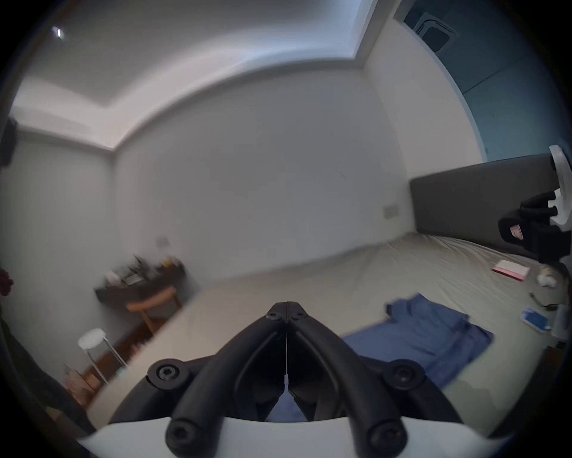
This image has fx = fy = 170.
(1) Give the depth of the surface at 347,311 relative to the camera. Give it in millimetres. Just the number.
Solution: 634
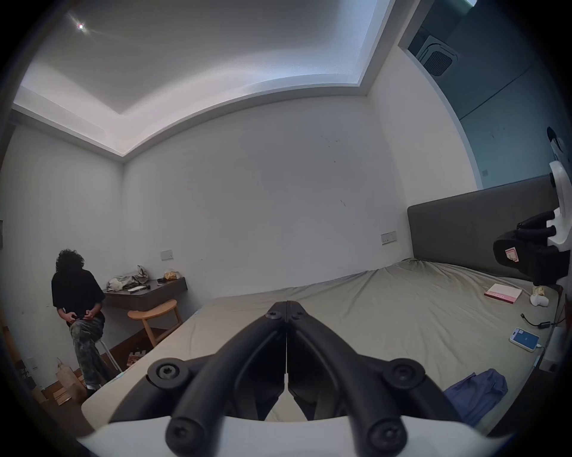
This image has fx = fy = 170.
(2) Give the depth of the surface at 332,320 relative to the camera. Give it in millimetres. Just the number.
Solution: 774
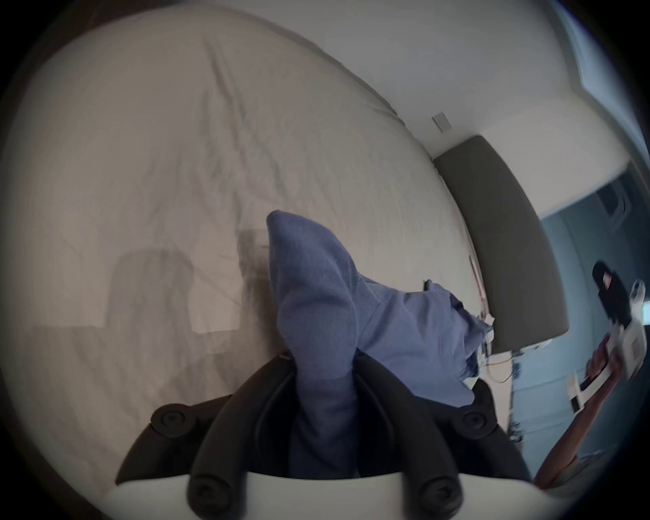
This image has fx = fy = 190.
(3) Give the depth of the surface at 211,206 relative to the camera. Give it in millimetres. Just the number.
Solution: 104
